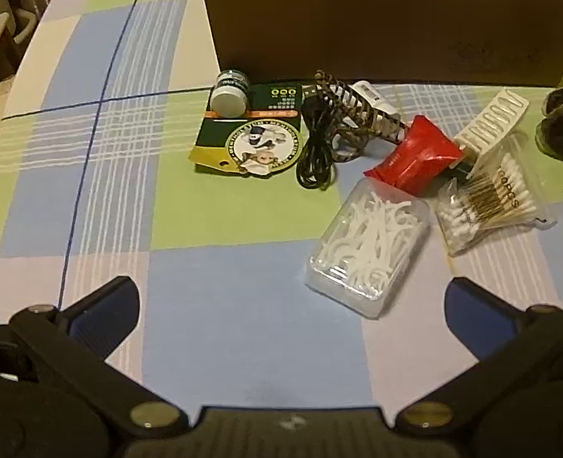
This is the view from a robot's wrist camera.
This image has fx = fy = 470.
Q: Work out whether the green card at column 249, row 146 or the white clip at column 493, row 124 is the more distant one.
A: Depth comparison of the green card at column 249, row 146 and the white clip at column 493, row 124: the farther is the green card.
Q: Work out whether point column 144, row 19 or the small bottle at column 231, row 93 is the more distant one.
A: Depth comparison of point column 144, row 19 and the small bottle at column 231, row 93: the farther is point column 144, row 19.
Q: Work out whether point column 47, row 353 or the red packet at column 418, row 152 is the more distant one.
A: Depth comparison of point column 47, row 353 and the red packet at column 418, row 152: the farther is the red packet at column 418, row 152.
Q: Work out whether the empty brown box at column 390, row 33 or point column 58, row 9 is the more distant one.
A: Depth comparison of the empty brown box at column 390, row 33 and point column 58, row 9: the farther is point column 58, row 9.
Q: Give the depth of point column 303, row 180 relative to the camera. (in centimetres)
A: The depth of point column 303, row 180 is 35.8 cm.
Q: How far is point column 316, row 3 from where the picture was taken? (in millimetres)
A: The range from the camera to point column 316, row 3 is 340 mm.
